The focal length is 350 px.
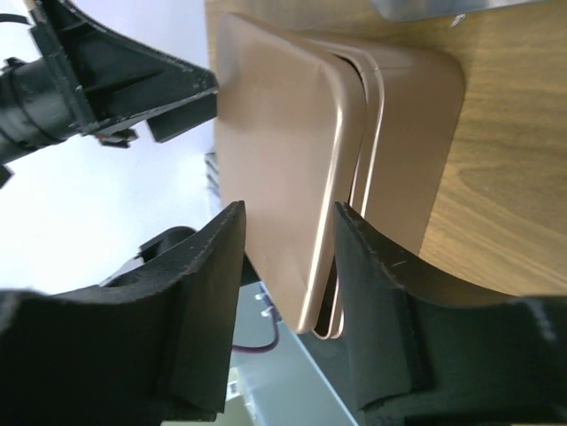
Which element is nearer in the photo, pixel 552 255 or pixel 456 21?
pixel 552 255

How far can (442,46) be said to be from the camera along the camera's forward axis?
0.579ft

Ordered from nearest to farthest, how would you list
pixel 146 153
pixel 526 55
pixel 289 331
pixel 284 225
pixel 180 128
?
1. pixel 526 55
2. pixel 284 225
3. pixel 180 128
4. pixel 289 331
5. pixel 146 153

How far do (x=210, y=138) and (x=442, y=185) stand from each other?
511mm

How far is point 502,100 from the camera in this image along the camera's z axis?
6.12 inches

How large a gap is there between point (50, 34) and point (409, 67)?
222 millimetres

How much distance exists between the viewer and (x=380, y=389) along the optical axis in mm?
74

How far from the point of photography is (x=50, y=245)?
1.946ft

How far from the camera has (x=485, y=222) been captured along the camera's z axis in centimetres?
17.0

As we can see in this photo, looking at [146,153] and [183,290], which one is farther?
[146,153]

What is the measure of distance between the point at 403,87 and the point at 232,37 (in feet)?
0.48

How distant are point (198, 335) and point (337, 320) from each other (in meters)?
0.13

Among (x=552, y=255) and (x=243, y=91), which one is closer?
(x=552, y=255)

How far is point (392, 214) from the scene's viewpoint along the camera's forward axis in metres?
0.19

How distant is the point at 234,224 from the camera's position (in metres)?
0.12

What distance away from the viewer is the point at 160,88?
233 mm

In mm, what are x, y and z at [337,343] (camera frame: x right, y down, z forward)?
(44, 129, 314)

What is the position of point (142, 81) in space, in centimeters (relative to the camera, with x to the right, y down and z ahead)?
(-10.0, -8.2, 23.3)

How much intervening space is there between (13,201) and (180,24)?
39.4 cm

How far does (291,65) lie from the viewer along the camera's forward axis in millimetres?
179

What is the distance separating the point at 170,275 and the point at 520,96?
6.24 inches

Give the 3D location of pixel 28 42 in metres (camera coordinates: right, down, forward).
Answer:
(-0.372, -0.226, 0.486)

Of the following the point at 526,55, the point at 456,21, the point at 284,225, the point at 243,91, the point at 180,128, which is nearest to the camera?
the point at 526,55
